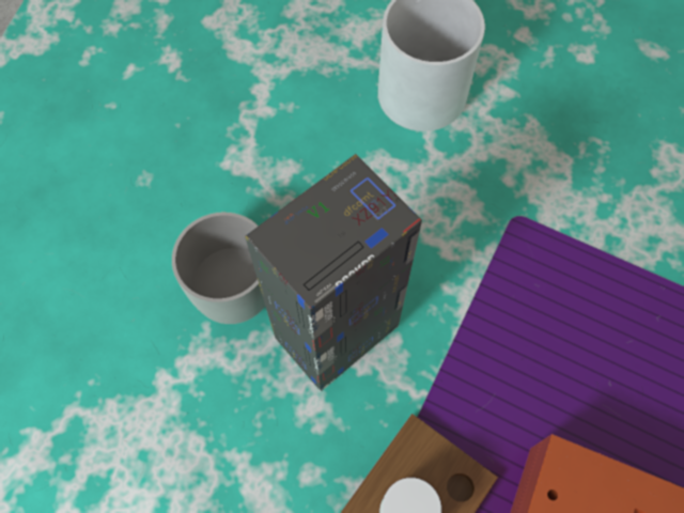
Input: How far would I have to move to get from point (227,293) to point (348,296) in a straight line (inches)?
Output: ~8.5 in.
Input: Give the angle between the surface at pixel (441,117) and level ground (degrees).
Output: ~90°.
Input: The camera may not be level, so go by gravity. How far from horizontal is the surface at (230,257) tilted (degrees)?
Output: ~0°.
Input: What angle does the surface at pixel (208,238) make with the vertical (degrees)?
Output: ~3°.
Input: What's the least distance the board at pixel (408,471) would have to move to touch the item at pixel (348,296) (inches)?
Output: ~2.5 in.
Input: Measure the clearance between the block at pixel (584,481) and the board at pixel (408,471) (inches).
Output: ~0.8 in.
